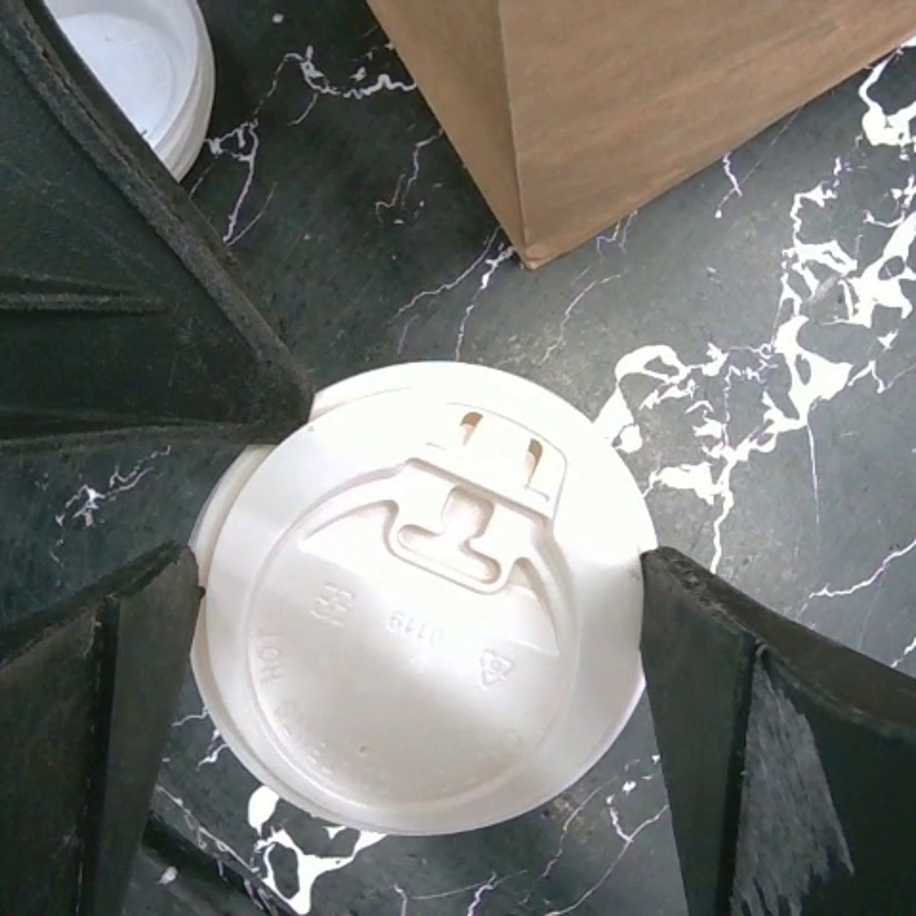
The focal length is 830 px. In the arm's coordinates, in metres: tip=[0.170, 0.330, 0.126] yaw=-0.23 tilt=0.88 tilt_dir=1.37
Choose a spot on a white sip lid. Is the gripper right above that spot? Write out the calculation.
White sip lid: pixel (418, 542)
Spot straight below the gripper: (413, 564)
Error right in the picture ~ 0.001 m
Error up in the picture ~ 0.004 m
Picture right, in the arm's axes = (cos(yaw), sin(yaw)) = (cos(-0.23), sin(-0.23)) = (0.974, -0.228)
Picture up, in the arm's axes = (-sin(yaw), cos(yaw)) = (0.228, 0.974)
Move = error right * picture right + error up * picture up = 0.001 * (0.974, -0.228) + 0.004 * (0.228, 0.974) = (0.002, 0.004) m
Goal = tip + move = (0.170, 0.330) + (0.002, 0.004) = (0.172, 0.334) m
Length of the move = sqrt(0.002**2 + 0.004**2) = 0.004 m
Lined up (within 0.02 m)? 0.004 < 0.02, so yes
